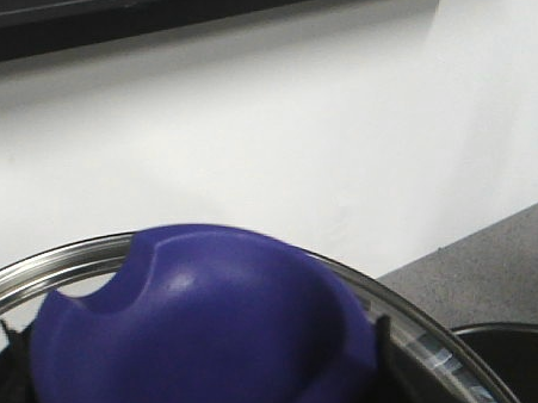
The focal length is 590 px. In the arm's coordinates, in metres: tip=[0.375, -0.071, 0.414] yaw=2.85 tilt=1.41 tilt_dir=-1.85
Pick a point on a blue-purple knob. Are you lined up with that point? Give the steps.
Blue-purple knob: at (208, 376)
Spot straight below the gripper: (205, 359)
Offset right in the image ≈ 0.002 m
Offset up in the image ≈ -0.009 m
Image right, in the arm's axes = (cos(yaw), sin(yaw)) = (cos(2.85), sin(2.85)) = (-0.958, 0.287)
Image up, in the arm's axes = (-sin(yaw), cos(yaw)) = (-0.287, -0.958)
Move = offset right · image right + offset up · image up = 0.002 · (-0.958, 0.287) + (-0.009) · (-0.287, -0.958) = (0.001, 0.009) m
Target = tip + move = (0.375, -0.071) + (0.001, 0.009) = (0.376, -0.062) m
Distance to move = √(0.001² + 0.009²) = 0.009 m
Lined up (within 0.02 m)? 0.009 < 0.02, so yes
